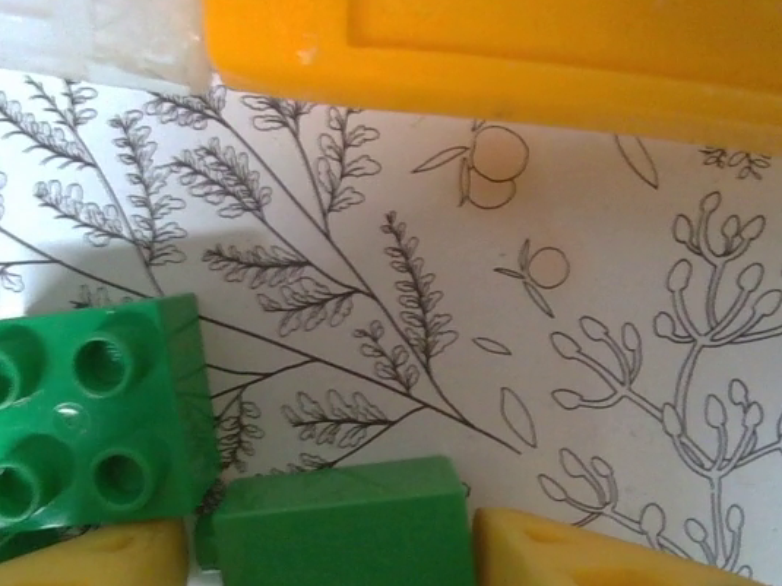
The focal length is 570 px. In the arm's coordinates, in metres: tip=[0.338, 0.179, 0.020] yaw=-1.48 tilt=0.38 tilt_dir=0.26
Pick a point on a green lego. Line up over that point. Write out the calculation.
Green lego: pixel (345, 564)
Where the gripper would land: (330, 537)
Gap right in the picture ≈ 0.003 m
Gap up in the picture ≈ 0.000 m
Picture right, in the arm's axes = (cos(yaw), sin(yaw)) = (cos(-1.48), sin(-1.48)) = (0.091, -0.996)
Picture up, in the arm's axes = (-sin(yaw), cos(yaw)) = (0.996, 0.091)
Move = gap right × picture right + gap up × picture up = 0.003 × (0.091, -0.996) + 0.000 × (0.996, 0.091) = (0.000, -0.003) m
New position = tip + move = (0.338, 0.179) + (0.000, -0.003) = (0.338, 0.176) m
Length of the move = √(0.000² + (-0.003)²) = 0.003 m
Lined up before moving (within 0.02 m)? 0.003 < 0.02, so yes
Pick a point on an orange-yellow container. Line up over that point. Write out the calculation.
Orange-yellow container: pixel (664, 53)
Where the gripper would land: (330, 537)
Gap right in the picture ≈ 0.036 m
Gap up in the picture ≈ 0.064 m
Picture right, in the arm's axes = (cos(yaw), sin(yaw)) = (cos(-1.48), sin(-1.48)) = (0.091, -0.996)
Picture up, in the arm's axes = (-sin(yaw), cos(yaw)) = (0.996, 0.091)
Move = gap right × picture right + gap up × picture up = 0.036 × (0.091, -0.996) + 0.064 × (0.996, 0.091) = (0.067, -0.030) m
New position = tip + move = (0.338, 0.179) + (0.067, -0.030) = (0.405, 0.149) m
Length of the move = √(0.067² + (-0.030)²) = 0.073 m
Lined up before moving (within 0.02 m)? 0.073 ≥ 0.02, so no
